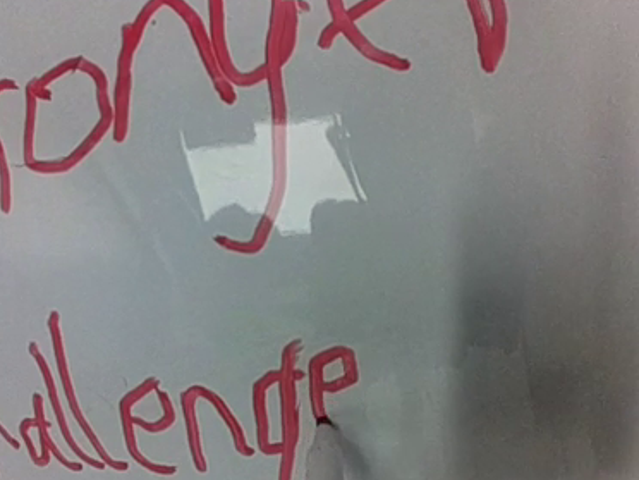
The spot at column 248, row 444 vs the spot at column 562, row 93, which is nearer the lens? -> The spot at column 562, row 93
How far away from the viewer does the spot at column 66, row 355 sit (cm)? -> About 14.8 cm
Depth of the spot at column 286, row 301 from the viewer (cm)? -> About 13.4 cm
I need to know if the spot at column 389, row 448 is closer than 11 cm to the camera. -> No
